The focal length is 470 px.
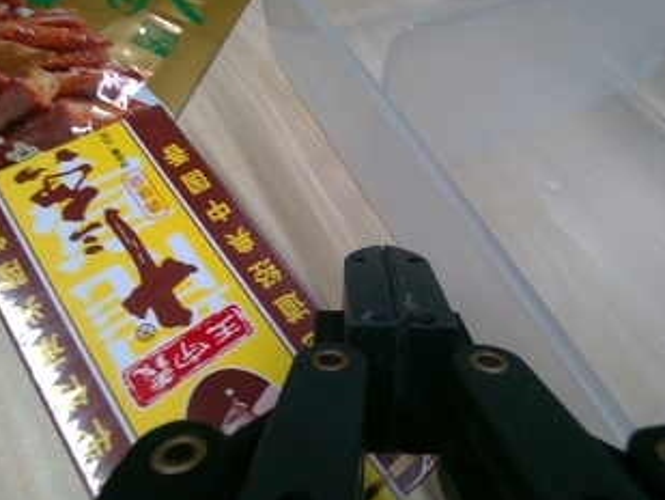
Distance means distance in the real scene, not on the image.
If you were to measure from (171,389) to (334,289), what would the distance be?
57mm

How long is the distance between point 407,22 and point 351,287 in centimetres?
15.9

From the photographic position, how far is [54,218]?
0.11 meters

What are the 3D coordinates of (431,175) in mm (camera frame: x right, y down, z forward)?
(21, -16, 100)

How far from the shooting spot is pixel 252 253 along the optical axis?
113 millimetres

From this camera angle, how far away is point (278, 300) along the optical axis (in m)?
0.11

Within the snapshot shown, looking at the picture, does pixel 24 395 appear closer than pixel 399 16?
Yes

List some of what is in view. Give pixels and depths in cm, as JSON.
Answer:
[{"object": "yellow-and-brown box", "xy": [128, 304], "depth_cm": 10.4}]

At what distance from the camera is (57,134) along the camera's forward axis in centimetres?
14.8

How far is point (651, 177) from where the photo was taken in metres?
0.17

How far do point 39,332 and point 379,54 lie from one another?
0.504 ft

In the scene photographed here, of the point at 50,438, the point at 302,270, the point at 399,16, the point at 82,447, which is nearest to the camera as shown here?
the point at 82,447

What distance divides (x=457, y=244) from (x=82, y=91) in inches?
5.31

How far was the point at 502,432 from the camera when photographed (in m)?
0.05

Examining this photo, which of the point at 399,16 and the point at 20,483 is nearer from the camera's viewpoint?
the point at 20,483

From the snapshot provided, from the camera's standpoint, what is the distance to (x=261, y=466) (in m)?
0.05

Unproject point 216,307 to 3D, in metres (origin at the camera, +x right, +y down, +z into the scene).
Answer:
(-0.026, 0.013, 0.106)

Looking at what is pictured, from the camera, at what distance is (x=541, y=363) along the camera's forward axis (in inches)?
3.72
